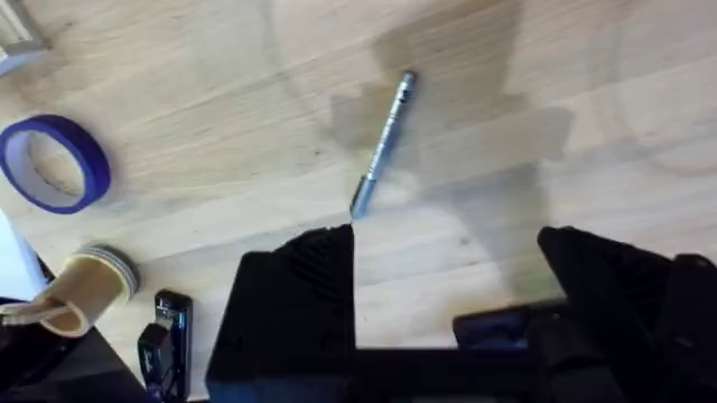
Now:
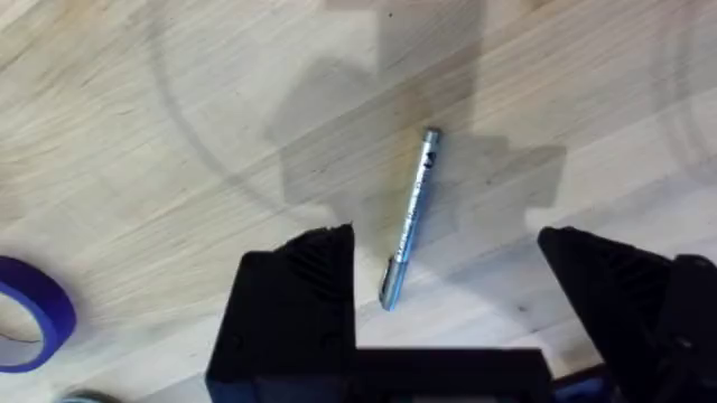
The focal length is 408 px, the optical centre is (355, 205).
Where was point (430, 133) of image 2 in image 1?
[407, 75]
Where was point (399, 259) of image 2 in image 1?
[370, 176]
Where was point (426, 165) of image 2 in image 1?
[400, 100]
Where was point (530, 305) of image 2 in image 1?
[471, 239]
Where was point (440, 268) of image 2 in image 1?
[402, 192]
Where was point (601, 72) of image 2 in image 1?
[549, 49]
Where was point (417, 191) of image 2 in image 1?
[390, 121]
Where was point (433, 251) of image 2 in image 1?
[397, 177]
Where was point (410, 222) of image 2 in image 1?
[382, 146]
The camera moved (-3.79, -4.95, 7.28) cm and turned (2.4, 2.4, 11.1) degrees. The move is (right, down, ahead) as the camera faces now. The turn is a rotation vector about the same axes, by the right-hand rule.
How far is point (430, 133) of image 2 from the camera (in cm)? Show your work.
Match in image 1: (407, 75)
Lens distortion: small
Without the rotation = (407, 75) rotated by (-2.4, -2.4, -11.1) degrees = (365, 88)
Shift in x = 365 - 430 = -65 px
Pixels from centre = 365 - 355 = 10 px
Depth = (focal length * move right - pixels from centre * move ahead) / shift = (408 * (-3.79) - 10 * 7.28) / (-65) = (-1546.32 - 72.8) / (-65) = -1619.12 / (-65) = 24.9 cm
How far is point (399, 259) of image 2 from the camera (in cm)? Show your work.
Match in image 1: (370, 176)
Lens distortion: small
Without the rotation = (370, 176) rotated by (-2.4, -2.4, -11.1) degrees = (349, 192)
Shift in y = 192 - 259 = -67 px
Pixels from centre = 192 - 205 = -13 px
Depth = (focal length * move down - pixels from centre * move ahead) / shift = (408 * (-4.95) - (-13) * 7.28) / (-67) = (-2019.6 - (-94.64)) / (-67) = -1924.96 / (-67) = 28.7 cm
